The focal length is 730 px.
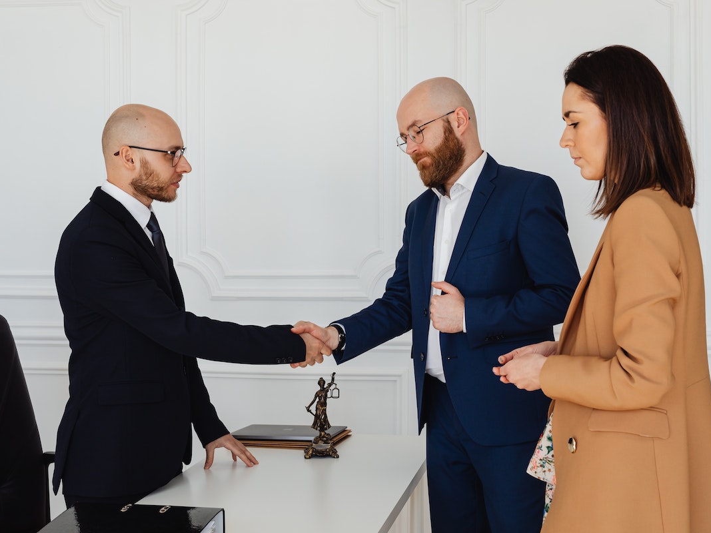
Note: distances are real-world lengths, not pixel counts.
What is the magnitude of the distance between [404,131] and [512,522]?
1.30 meters

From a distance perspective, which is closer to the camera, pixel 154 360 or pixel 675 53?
pixel 154 360

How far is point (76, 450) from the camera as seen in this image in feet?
6.60

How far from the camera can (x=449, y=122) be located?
243 cm

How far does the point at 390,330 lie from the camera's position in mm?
2628

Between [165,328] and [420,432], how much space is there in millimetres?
891

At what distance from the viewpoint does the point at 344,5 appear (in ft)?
12.4

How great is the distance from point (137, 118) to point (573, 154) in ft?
4.91

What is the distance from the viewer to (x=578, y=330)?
149 centimetres

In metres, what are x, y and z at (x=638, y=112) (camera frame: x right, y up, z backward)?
(0.54, 0.30, -1.40)

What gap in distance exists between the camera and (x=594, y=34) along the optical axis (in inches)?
142

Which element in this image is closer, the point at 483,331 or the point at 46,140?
the point at 483,331

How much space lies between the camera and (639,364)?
4.21 feet

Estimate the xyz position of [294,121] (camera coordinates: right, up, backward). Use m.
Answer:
(-0.32, 0.77, -3.83)

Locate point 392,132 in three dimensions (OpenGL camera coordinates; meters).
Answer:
(0.19, 0.69, -3.74)

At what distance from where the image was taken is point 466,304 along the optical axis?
2.10 meters

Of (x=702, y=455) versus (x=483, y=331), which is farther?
(x=483, y=331)

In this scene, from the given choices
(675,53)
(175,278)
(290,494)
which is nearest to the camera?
(290,494)

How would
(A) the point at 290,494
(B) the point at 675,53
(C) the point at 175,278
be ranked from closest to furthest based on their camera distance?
(A) the point at 290,494 < (C) the point at 175,278 < (B) the point at 675,53

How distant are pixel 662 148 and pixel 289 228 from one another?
8.63ft

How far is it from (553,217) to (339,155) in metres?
1.81

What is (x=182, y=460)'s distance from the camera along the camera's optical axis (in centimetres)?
215

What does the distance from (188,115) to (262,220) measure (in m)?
0.70
